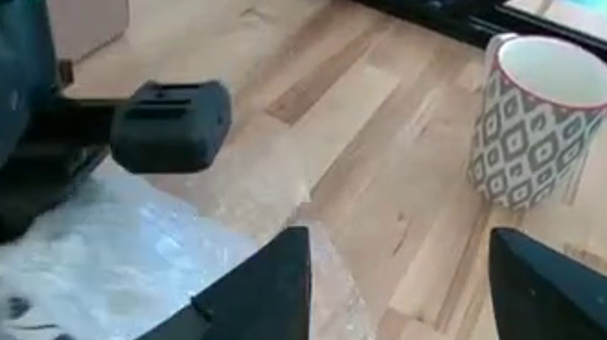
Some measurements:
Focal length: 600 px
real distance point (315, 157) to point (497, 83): 5.8 in.
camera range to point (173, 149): 8.6 in.
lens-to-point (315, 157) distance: 18.0 in.
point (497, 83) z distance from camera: 15.1 in.
